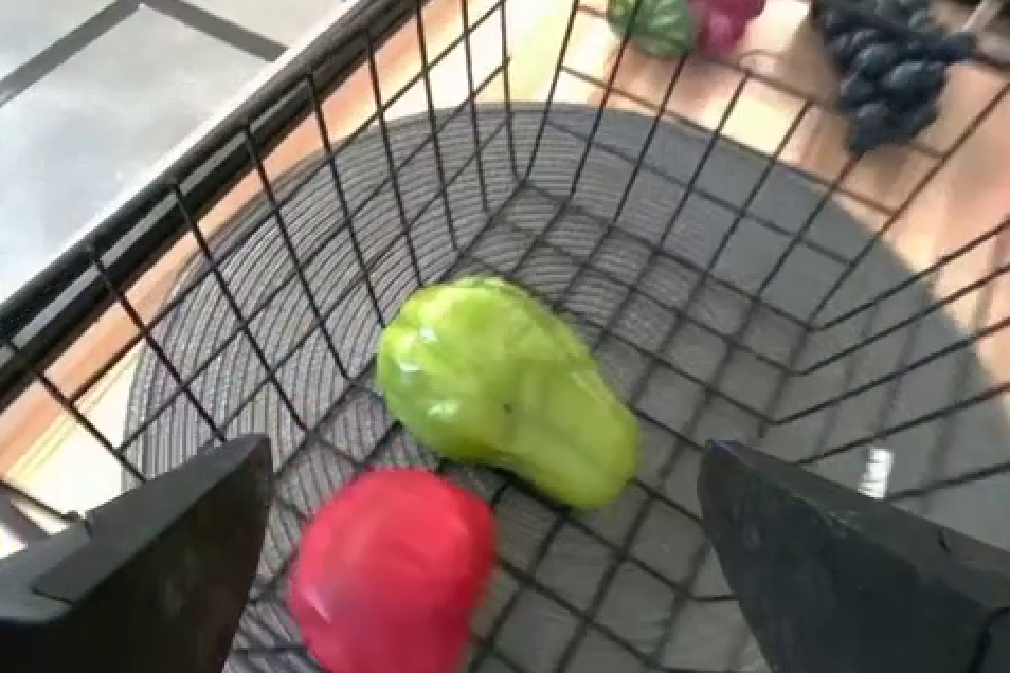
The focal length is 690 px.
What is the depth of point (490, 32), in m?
0.41
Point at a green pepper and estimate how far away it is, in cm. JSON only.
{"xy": [511, 394], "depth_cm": 23.2}
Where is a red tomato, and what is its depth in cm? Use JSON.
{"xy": [390, 570], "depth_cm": 19.4}
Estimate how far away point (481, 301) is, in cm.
23.9
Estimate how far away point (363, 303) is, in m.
0.31
